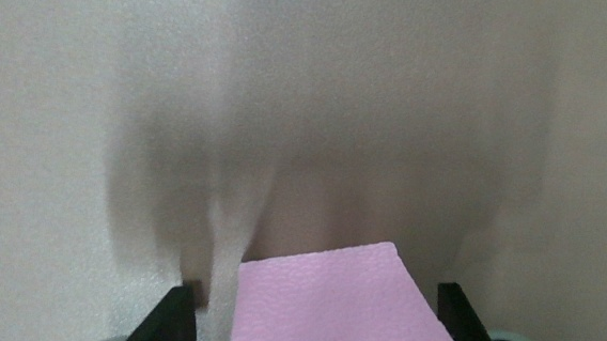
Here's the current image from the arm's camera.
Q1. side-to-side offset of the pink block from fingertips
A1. 0.007 metres to the right

